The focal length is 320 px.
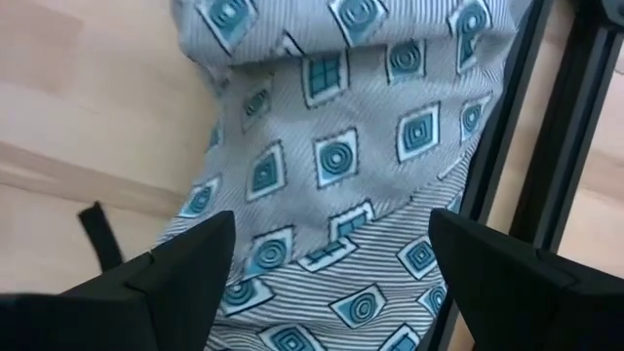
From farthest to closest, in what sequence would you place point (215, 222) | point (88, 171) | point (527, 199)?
1. point (527, 199)
2. point (88, 171)
3. point (215, 222)

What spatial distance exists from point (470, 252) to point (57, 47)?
0.223 metres

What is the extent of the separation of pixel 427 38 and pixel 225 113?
85 mm

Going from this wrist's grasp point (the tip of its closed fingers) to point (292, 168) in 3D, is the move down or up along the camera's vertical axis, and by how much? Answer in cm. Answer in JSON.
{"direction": "up", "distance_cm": 2.1}

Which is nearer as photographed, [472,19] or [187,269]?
[187,269]

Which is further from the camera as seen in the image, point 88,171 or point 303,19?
point 88,171

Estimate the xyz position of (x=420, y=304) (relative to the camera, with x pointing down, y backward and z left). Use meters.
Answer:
(0.055, -0.133, -0.047)

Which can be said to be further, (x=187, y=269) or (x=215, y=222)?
(x=215, y=222)

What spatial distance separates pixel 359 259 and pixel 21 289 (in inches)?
7.51

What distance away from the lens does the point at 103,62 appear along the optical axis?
178mm

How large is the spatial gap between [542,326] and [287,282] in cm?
7.8

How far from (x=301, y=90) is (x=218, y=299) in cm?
7.6

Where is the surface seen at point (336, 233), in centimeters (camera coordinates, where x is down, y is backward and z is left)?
(2.2, -12.1, -1.0)

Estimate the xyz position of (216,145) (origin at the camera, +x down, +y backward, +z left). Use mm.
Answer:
(-13, -139, 40)

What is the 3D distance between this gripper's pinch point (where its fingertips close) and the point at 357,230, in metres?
0.016

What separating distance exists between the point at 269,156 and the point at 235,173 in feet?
0.058

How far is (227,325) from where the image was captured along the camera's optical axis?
0.382ft

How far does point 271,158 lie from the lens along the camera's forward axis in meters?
0.119

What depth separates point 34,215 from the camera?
17.6 cm

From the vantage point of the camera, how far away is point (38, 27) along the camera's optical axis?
17.3 centimetres

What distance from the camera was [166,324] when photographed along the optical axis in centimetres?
6.5

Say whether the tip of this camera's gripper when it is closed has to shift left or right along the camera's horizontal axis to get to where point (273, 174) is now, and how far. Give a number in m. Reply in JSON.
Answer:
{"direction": "left", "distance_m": 0.024}

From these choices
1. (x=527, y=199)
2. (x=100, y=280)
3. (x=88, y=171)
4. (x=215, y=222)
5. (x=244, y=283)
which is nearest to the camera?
(x=100, y=280)

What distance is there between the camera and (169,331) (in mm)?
66

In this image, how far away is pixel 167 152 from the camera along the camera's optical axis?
0.185m

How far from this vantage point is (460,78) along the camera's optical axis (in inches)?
4.91

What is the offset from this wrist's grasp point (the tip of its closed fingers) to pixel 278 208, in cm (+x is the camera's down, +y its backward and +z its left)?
(-0.6, -1.0, 2.2)
